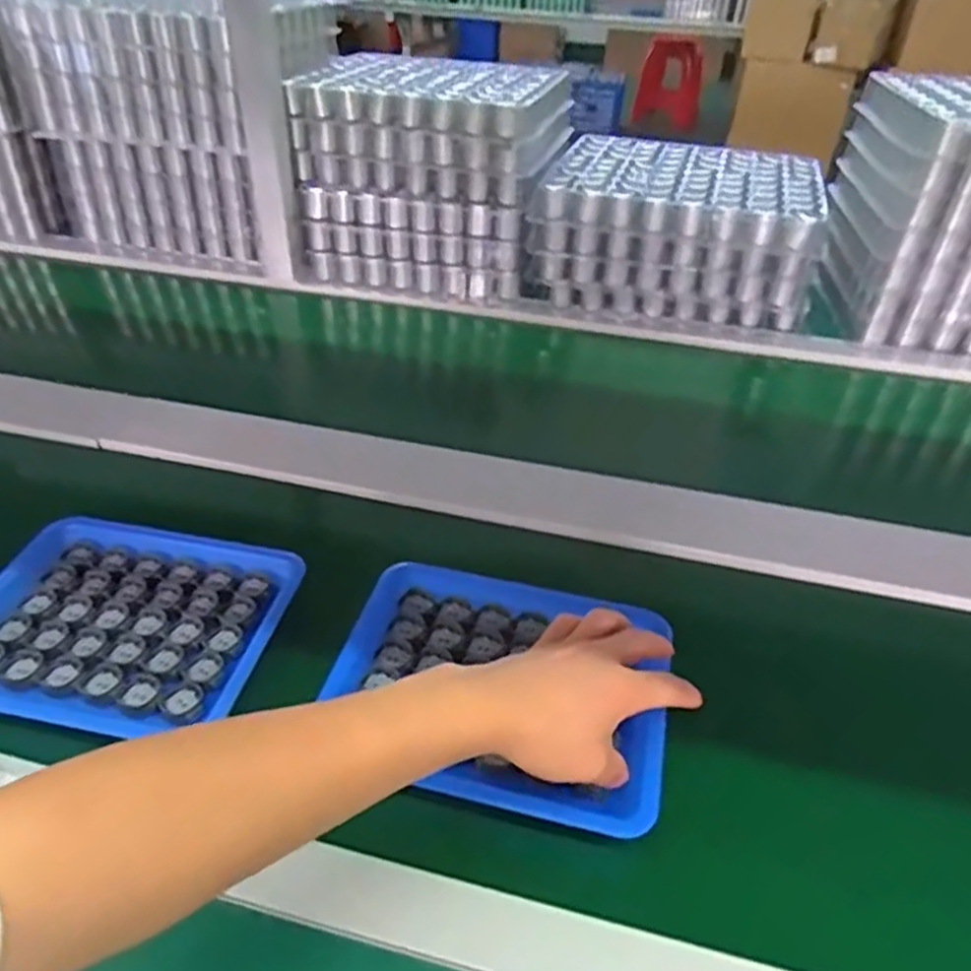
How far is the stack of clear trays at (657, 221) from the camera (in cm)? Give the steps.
Edge pixels: (525, 217), (823, 247)
Physical size ≈ 38.3 cm
Size in pixels = √((823 - 525)² + (247 - 217)²) = 300 px
Focal length ≈ 750 px
Depth = focal length · physical size / size in pixels = 750 · 38.3 / 300 = 95.7 cm
